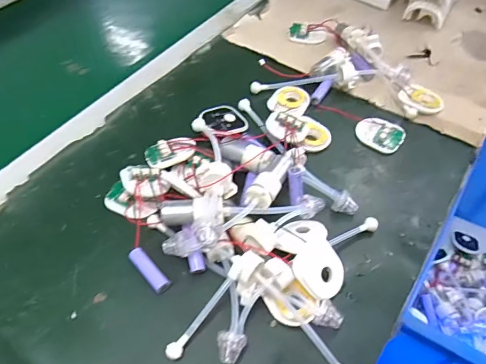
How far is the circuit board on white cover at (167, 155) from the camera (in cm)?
44.8
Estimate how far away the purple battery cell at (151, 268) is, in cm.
37.5
